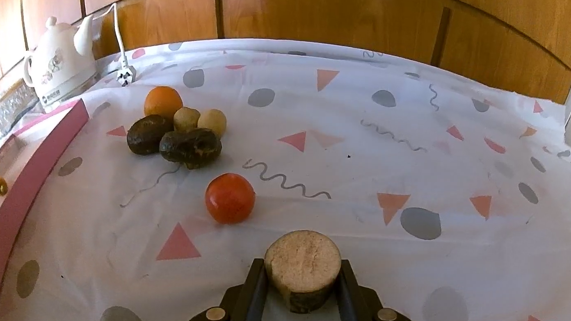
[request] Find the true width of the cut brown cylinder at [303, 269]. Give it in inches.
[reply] 1.2 in
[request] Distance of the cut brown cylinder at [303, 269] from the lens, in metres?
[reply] 0.101 m
